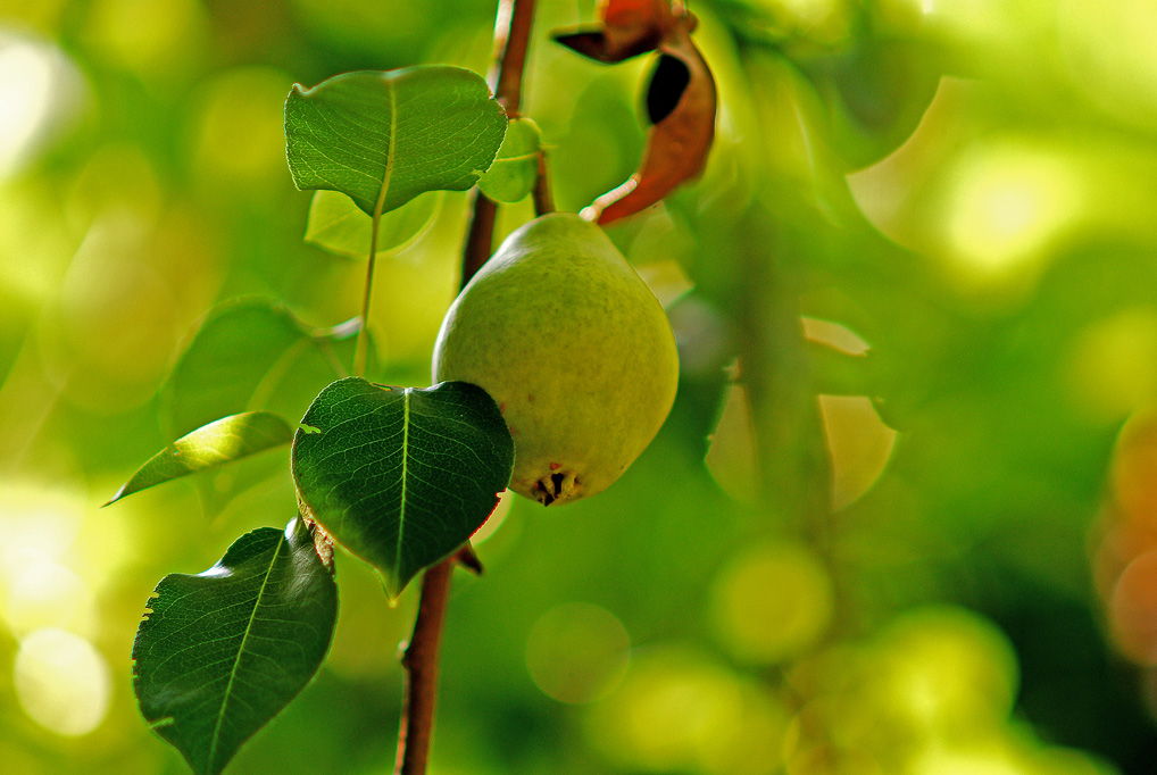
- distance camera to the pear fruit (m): 0.240
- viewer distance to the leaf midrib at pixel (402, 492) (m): 0.208
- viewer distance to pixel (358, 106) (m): 0.220
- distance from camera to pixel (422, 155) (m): 0.234
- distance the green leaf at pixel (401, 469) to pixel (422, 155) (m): 0.070
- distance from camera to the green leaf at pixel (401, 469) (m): 0.211
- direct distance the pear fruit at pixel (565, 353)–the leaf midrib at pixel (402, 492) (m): 0.052
